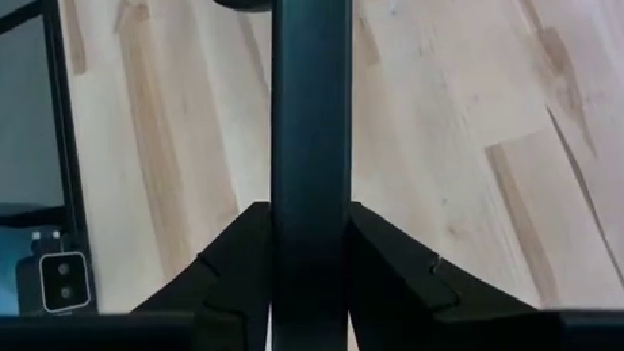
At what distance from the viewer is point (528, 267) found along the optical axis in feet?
0.931

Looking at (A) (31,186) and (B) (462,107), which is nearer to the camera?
(B) (462,107)

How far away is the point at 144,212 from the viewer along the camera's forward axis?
354 millimetres

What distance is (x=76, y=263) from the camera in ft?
1.117

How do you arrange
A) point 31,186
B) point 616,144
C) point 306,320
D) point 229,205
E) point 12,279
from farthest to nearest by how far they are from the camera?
1. point 31,186
2. point 12,279
3. point 229,205
4. point 616,144
5. point 306,320

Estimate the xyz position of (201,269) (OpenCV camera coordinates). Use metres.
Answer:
(-0.018, 0.015, 0.071)

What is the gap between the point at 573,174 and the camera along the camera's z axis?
284mm

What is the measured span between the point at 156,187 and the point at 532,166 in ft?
0.900

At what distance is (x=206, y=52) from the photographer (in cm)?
35.8

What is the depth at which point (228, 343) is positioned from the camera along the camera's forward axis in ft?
0.177

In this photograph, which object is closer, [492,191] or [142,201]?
[492,191]

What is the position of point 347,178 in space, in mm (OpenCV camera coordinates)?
(6, 0, 82)

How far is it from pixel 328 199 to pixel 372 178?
0.766ft

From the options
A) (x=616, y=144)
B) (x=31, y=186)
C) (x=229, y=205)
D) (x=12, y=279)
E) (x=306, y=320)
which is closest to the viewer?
(x=306, y=320)

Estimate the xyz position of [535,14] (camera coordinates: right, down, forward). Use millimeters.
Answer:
(147, -107, 300)

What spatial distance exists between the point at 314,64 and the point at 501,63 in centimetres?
26.2

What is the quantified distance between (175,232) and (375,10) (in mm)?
230

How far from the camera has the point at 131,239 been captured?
1.160 ft

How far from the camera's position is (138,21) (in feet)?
1.245

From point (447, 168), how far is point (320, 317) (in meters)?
0.235

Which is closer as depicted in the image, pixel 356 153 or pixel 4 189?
pixel 356 153

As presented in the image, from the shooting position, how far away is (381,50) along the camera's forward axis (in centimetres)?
32.2

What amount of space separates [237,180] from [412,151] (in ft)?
0.428
